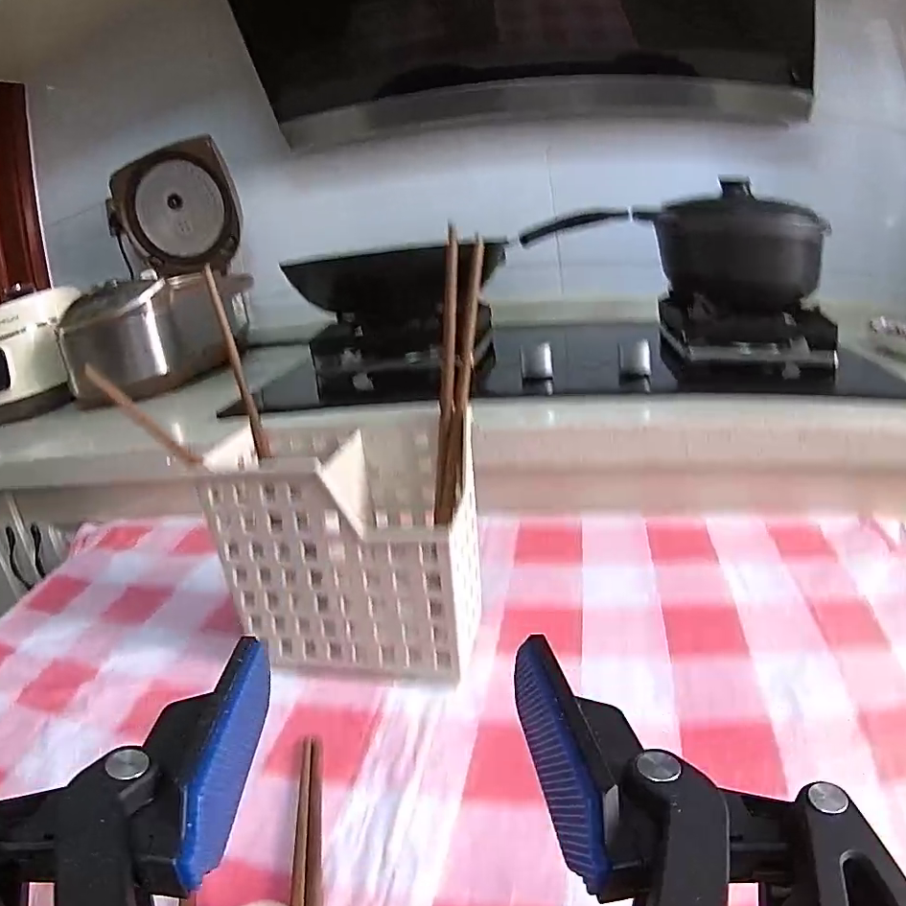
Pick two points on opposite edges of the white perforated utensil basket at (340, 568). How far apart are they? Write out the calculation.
True span ~ 15.4 cm
Opposite edges: (329, 429), (351, 672)
Apparent span = sqrt((351 - 329)**2 + (672 - 429)**2) = 244 px
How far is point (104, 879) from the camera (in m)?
0.054
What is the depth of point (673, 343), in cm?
68.6
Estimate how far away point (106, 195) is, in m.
1.086
